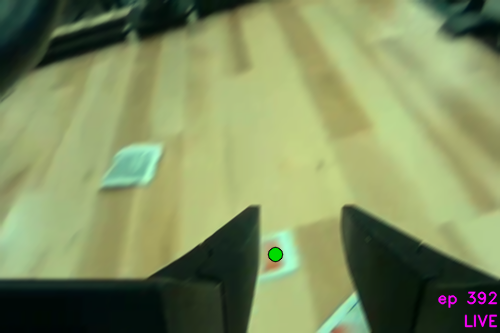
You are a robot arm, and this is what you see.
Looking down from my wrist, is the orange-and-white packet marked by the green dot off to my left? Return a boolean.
true
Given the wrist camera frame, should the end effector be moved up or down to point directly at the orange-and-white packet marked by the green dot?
down
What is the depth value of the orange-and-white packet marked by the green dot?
about 20.3 centimeters
